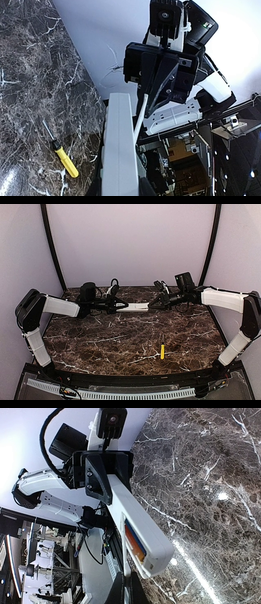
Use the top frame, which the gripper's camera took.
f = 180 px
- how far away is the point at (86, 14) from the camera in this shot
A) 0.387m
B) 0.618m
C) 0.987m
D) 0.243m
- B) 0.618m
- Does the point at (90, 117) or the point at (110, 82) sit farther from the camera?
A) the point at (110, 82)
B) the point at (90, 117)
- A) the point at (110, 82)
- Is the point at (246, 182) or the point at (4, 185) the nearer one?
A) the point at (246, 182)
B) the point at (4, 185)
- B) the point at (4, 185)
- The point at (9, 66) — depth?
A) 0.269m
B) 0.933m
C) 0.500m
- A) 0.269m
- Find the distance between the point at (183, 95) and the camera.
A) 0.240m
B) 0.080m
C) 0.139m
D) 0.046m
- A) 0.240m
